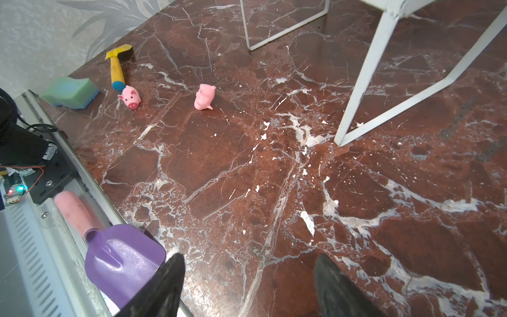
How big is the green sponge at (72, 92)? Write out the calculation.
Actual span ≈ 11.6 cm
Edge pixels: (45, 91), (96, 94)
Span in the image = sqrt((96 - 45)^2 + (94 - 91)^2) = 51 px
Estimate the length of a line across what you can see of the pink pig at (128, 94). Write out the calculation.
Actual span ≈ 4.1 cm
Edge pixels: (123, 89), (138, 104)
Span in the image = sqrt((138 - 123)^2 + (104 - 89)^2) = 21 px
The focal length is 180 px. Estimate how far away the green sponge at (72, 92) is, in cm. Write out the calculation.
Distance from the camera = focal length * actual span / span in the image = 180 * 11.6 / 51 = 40.9 cm
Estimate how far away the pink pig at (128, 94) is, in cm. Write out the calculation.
Distance from the camera = focal length * actual span / span in the image = 180 * 4.1 / 21 = 35.1 cm
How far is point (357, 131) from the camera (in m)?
0.26
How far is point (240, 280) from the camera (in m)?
0.20
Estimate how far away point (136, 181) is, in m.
0.29
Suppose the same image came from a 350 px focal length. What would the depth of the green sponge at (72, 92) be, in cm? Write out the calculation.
Distance from the camera = focal length * actual span / span in the image = 350 * 11.6 / 51 = 79.6 cm
